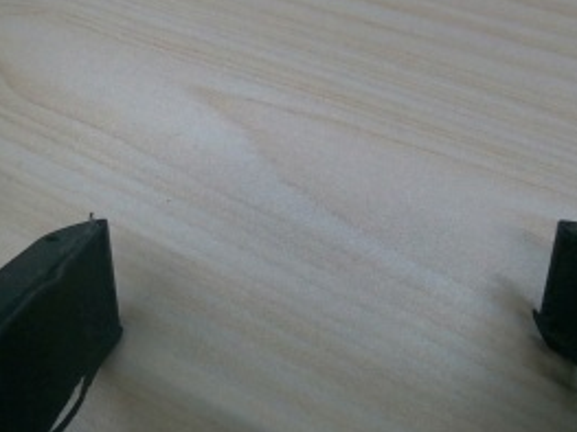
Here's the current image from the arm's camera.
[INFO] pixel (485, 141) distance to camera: 0.118 metres
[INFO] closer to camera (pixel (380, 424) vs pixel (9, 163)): pixel (380, 424)
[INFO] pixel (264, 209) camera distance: 0.111 metres
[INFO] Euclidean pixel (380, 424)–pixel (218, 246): 0.049 metres
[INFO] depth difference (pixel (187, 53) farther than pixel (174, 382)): 0.039 metres
